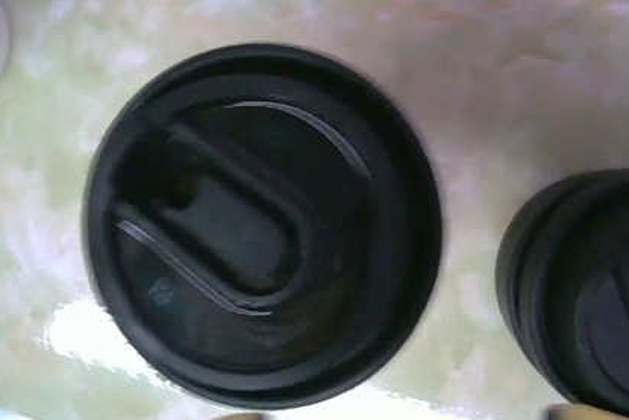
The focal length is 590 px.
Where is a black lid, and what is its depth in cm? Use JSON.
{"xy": [264, 216], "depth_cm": 12.9}
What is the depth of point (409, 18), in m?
0.248
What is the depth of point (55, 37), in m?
0.255
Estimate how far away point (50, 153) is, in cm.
25.8
